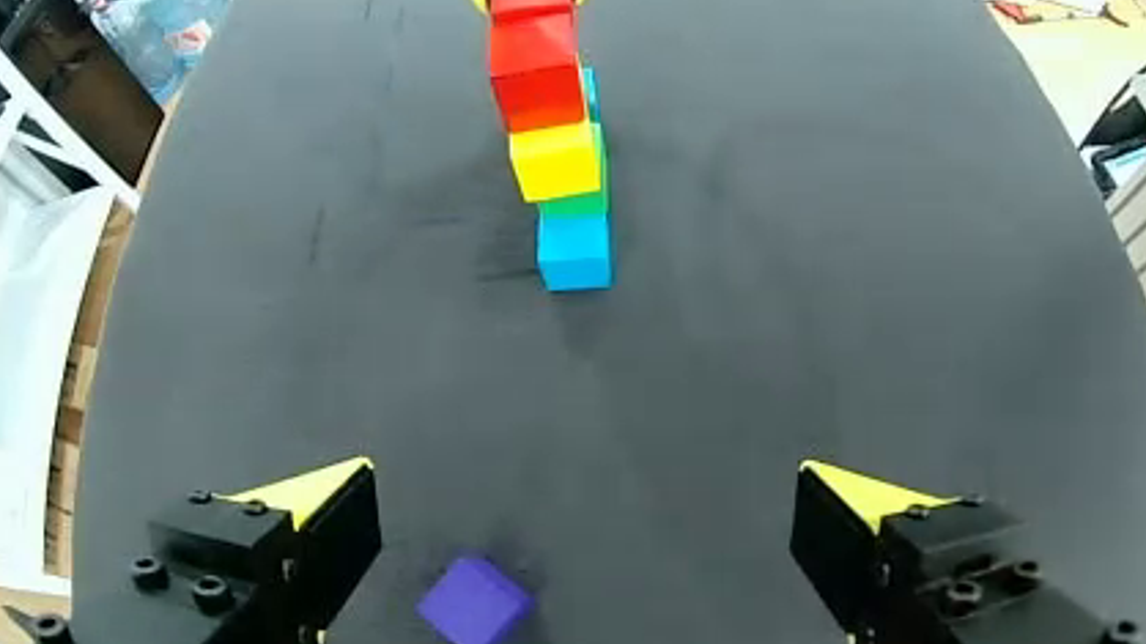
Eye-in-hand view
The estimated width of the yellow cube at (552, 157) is 0.033 m.
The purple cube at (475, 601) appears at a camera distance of 0.188 m.
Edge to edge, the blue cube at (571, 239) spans 0.031 m.
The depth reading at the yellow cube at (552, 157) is 0.210 m.
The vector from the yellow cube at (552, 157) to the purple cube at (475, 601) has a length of 0.171 m.
